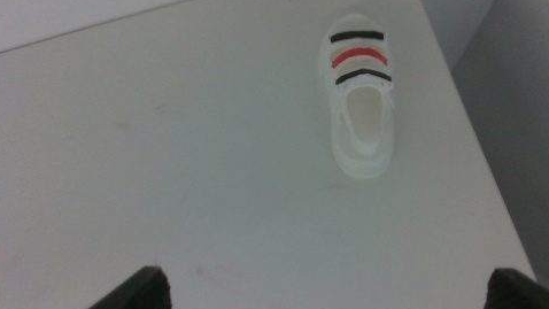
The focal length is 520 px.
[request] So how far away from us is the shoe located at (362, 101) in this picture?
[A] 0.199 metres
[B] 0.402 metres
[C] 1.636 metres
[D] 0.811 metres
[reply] [B] 0.402 metres
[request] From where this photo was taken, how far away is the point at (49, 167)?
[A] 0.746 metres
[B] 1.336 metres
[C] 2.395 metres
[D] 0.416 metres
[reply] [D] 0.416 metres
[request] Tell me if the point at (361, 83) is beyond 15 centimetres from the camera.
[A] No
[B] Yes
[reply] [B] Yes
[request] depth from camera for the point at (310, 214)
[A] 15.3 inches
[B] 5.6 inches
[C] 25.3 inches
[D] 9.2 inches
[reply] [A] 15.3 inches
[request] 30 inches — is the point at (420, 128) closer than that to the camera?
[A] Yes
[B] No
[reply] [A] Yes
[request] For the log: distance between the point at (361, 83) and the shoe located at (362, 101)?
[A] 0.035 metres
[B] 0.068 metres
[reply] [A] 0.035 metres
